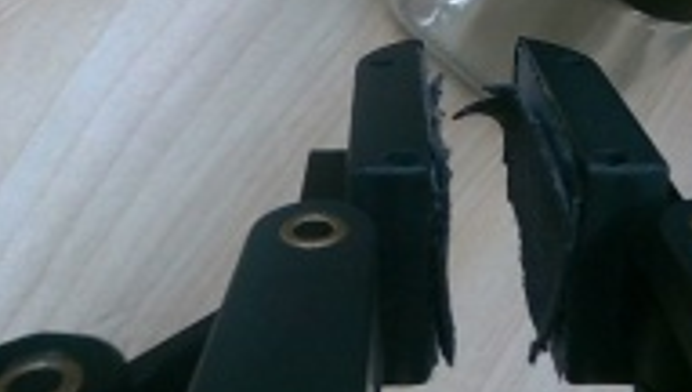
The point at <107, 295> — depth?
About 7.4 in.
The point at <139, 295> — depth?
About 7.4 in.
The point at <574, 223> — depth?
About 3.2 in.
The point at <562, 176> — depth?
About 3.4 in.
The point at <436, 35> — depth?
About 8.1 in.
